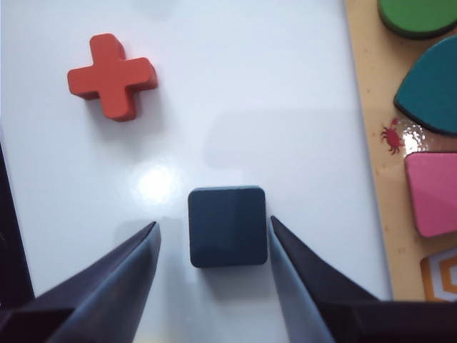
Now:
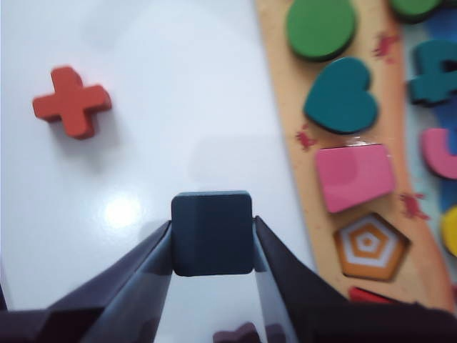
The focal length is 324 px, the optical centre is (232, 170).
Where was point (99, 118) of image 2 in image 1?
[143, 98]
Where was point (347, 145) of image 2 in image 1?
[453, 150]
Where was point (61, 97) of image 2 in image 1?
[100, 71]
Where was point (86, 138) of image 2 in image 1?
[126, 121]
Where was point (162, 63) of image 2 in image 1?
[219, 35]
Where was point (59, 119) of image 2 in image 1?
[97, 97]
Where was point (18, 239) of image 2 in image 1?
[45, 231]
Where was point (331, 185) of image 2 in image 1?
[426, 199]
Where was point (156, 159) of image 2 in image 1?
[204, 151]
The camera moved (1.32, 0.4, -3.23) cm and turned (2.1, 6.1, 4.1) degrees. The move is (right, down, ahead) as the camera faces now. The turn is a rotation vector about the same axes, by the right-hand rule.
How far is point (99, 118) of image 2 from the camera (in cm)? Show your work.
Match in image 1: (143, 98)
Lens distortion: small
With the camera's turn undone = (143, 98) rotated by (-2.1, -6.1, -4.1) degrees = (101, 116)
Shift in x = 101 - 99 = 2 px, too small to triangulate
Depth by eye ≈ 18.6 cm
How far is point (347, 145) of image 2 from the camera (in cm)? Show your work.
Match in image 1: (453, 150)
Lens distortion: small
With the camera's turn undone = (453, 150) rotated by (-2.1, -6.1, -4.1) degrees = (404, 149)
Shift in x = 404 - 347 = 57 px
Pixels from centre = 404 - 232 = 172 px
Depth = (focal length × move right - pixels from centre × move ahead) / shift = (324 × 1.32 - 172 × (-3.23)) / 57 = (427.68 - (-555.56)) / 57 = 983.24 / 57 = 17.2 cm
